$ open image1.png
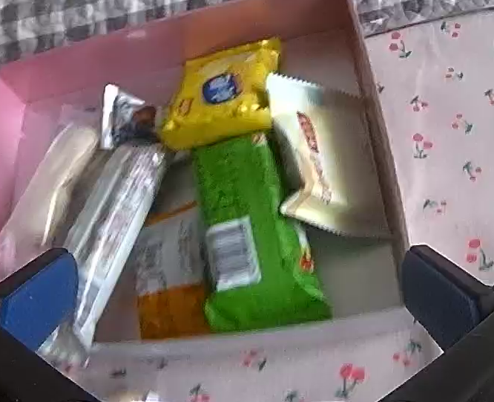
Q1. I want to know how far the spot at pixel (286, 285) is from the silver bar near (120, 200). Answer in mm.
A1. About 102 millimetres.

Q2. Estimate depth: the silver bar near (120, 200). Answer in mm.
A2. About 288 millimetres.

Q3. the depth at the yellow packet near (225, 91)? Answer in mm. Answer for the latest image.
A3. About 296 millimetres.

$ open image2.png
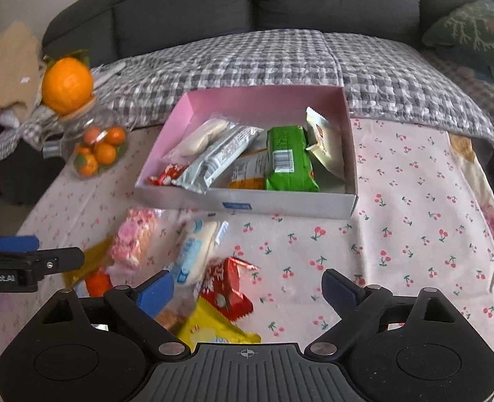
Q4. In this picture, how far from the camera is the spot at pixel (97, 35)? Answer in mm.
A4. About 810 millimetres.

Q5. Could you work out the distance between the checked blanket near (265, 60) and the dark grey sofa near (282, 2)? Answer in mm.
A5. About 409 millimetres.

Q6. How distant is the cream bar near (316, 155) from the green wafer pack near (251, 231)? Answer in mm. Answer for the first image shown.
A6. About 51 millimetres.

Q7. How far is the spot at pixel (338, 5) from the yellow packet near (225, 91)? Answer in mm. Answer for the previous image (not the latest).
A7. About 92 millimetres.

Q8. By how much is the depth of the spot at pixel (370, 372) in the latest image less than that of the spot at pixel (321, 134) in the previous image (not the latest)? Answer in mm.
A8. 237 millimetres.

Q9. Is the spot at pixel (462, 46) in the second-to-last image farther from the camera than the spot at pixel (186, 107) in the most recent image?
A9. No.

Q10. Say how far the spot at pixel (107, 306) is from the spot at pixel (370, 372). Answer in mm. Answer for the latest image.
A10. About 83 millimetres.

